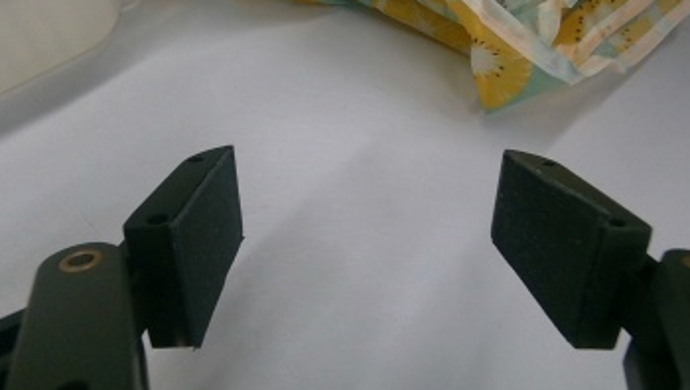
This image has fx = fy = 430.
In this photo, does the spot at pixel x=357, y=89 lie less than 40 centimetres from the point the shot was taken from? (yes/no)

Yes.

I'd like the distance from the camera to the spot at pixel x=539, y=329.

15 centimetres.

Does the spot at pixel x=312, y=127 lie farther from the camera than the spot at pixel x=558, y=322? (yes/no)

Yes.

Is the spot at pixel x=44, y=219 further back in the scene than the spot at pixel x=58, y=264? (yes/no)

Yes.

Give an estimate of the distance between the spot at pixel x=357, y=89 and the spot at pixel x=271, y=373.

11 centimetres.

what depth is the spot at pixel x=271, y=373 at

12 centimetres.

